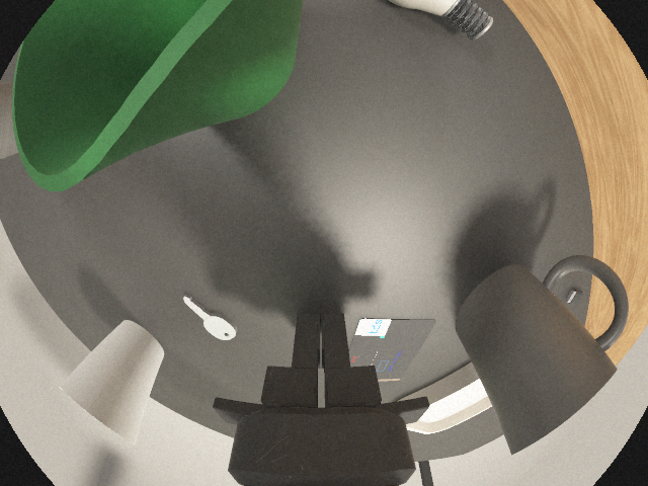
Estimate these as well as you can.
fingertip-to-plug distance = 0.258 meters
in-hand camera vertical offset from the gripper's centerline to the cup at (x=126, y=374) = 0.034 meters down
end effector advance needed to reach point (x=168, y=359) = 0.006 meters
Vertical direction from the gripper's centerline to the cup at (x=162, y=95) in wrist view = up
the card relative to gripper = 0.046 meters to the right, 0.023 meters down, 0.001 meters back
